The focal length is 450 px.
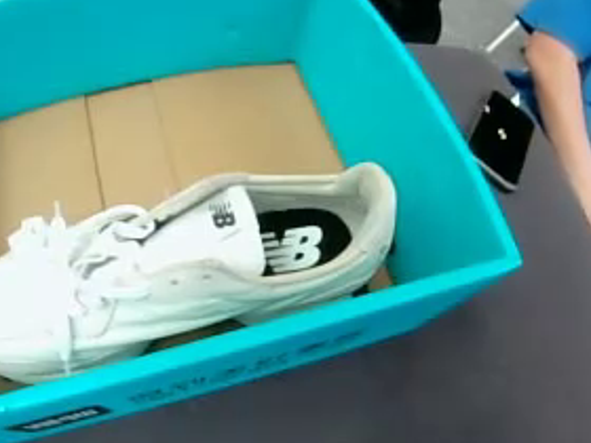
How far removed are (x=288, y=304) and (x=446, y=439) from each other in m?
0.187

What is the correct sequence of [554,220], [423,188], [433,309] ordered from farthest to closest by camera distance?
[554,220] > [423,188] > [433,309]

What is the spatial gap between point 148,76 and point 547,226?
44.0 cm

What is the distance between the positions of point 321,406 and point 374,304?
0.471 ft

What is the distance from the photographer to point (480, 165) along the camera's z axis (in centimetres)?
44.5

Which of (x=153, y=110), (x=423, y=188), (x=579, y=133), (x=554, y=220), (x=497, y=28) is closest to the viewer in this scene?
(x=423, y=188)

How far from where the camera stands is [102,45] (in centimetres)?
34.1

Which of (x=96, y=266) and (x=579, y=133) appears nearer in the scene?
(x=96, y=266)

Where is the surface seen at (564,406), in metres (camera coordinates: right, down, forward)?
(0.268, 0.159, 0.348)

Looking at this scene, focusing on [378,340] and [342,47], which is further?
[342,47]

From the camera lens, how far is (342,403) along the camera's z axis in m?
0.306

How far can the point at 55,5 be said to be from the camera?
28.4 centimetres

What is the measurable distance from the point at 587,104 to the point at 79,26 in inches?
30.93

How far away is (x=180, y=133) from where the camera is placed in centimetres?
38.0

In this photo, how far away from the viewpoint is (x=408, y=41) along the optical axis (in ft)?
3.748

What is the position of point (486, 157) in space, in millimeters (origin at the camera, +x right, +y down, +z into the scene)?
(206, -79, 452)

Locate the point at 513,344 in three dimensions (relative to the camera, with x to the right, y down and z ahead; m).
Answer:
(0.204, 0.102, 0.364)

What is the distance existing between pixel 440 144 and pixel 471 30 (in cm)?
218.2

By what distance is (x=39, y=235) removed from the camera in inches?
9.19

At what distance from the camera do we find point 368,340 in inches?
12.01

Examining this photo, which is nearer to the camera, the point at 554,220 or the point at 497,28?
the point at 554,220

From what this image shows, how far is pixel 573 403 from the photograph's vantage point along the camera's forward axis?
352 mm

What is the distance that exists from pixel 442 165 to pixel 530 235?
0.222 meters
